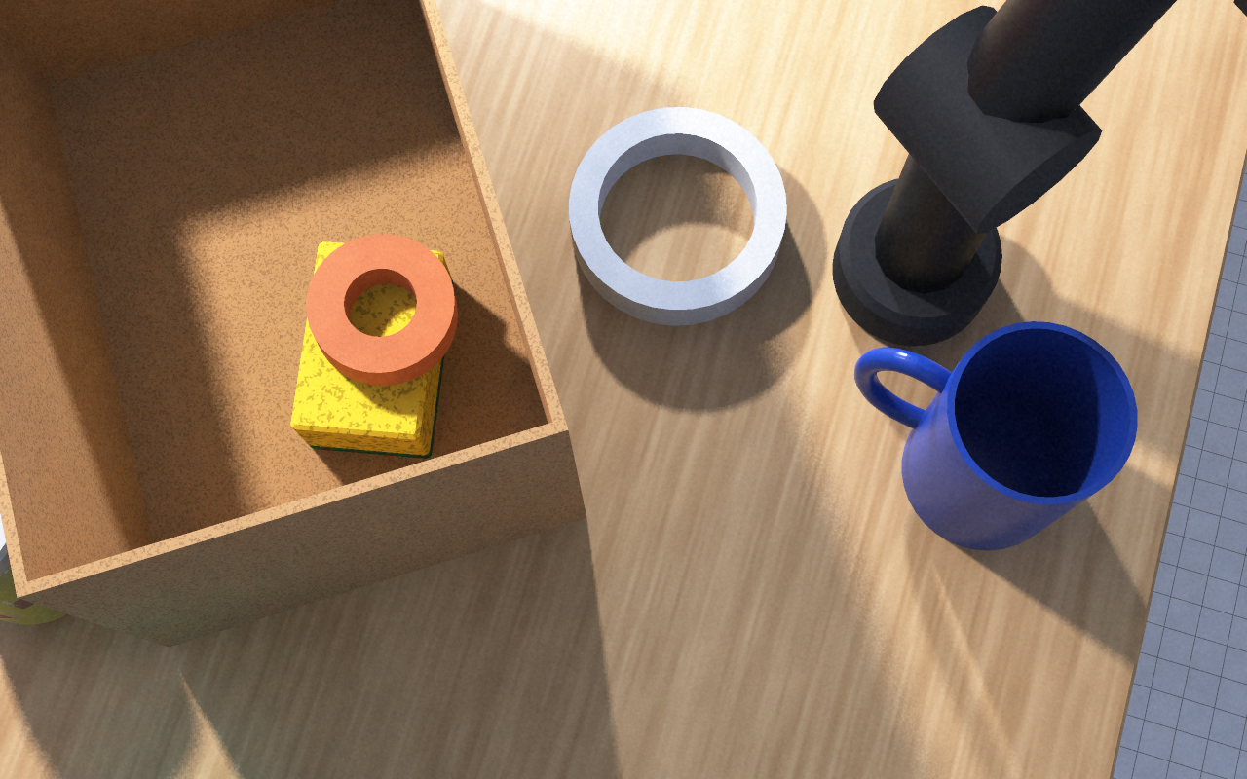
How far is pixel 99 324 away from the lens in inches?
28.08

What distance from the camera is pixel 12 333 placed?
58.2cm

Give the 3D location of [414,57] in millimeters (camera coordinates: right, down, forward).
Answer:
(-106, -168, 756)

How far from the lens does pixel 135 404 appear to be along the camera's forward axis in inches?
27.91

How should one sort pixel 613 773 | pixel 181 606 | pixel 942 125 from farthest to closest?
pixel 613 773, pixel 181 606, pixel 942 125

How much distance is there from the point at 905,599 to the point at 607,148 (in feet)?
0.837

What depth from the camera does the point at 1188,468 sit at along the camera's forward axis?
1575mm

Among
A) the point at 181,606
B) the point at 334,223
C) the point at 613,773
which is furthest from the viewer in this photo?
the point at 334,223

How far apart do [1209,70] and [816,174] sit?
20.7cm

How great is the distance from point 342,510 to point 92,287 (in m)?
0.254

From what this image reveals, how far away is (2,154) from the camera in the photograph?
0.641 m

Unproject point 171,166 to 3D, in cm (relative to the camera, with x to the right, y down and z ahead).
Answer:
(-22.5, -11.1, 74.2)

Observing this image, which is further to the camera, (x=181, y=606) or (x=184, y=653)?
(x=184, y=653)

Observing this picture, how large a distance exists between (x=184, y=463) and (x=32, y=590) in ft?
0.611

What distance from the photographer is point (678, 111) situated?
72.2cm

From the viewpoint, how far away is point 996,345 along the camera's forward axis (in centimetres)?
61.4

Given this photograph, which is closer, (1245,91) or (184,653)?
(184,653)

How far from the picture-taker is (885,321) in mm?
688

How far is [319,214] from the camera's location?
73.4cm

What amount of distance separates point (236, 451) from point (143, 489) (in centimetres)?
4.6

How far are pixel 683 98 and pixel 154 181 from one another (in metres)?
0.267

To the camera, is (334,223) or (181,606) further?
(334,223)

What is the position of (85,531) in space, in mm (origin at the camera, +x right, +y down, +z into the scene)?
(-216, 57, 598)
